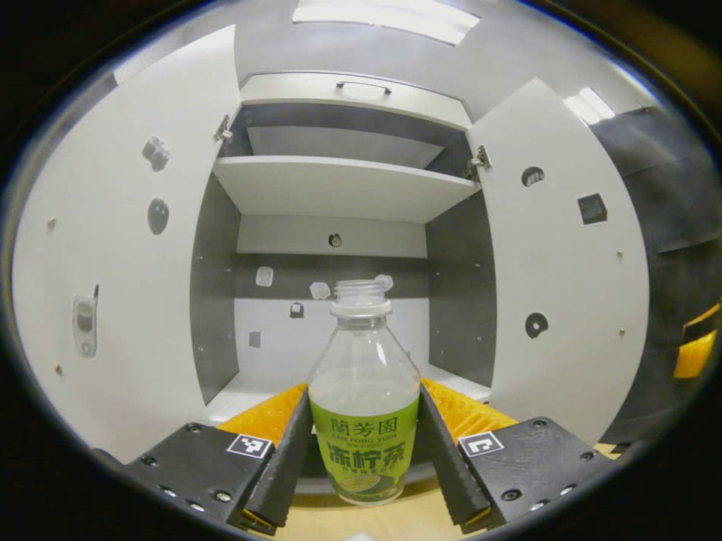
| proximity winner pixel (454, 357) vs the bottle @ (364, 398) | bottle @ (364, 398) |
| camera proximity pixel (167, 313) vs pixel (392, 364) | pixel (392, 364) |
| camera distance pixel (241, 365) minus pixel (409, 180) (centimetres) | 6.6 |
| Euclidean the bottle @ (364, 398)–pixel (241, 365) (centimetres) | 49.5 |
